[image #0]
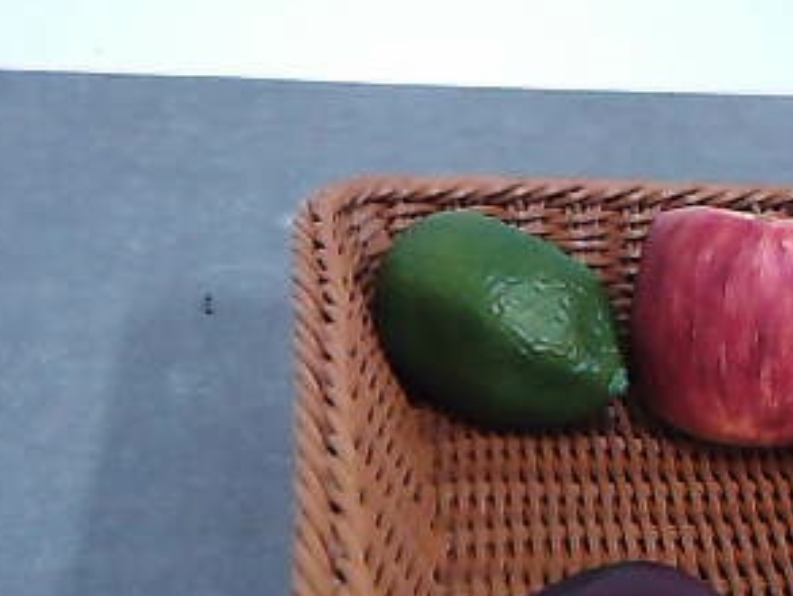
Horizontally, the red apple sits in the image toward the right.
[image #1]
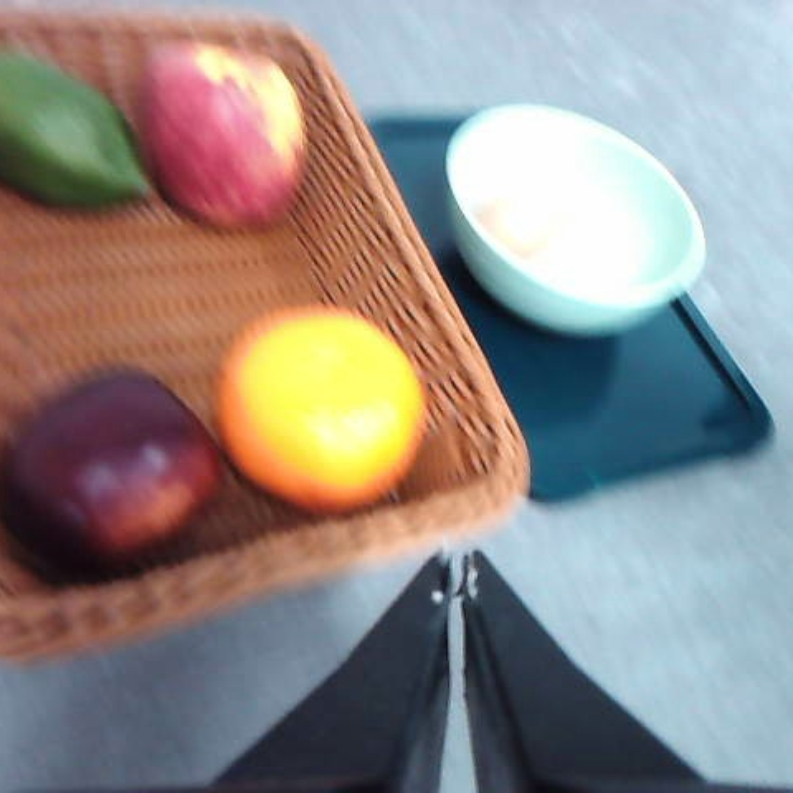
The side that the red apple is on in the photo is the left.
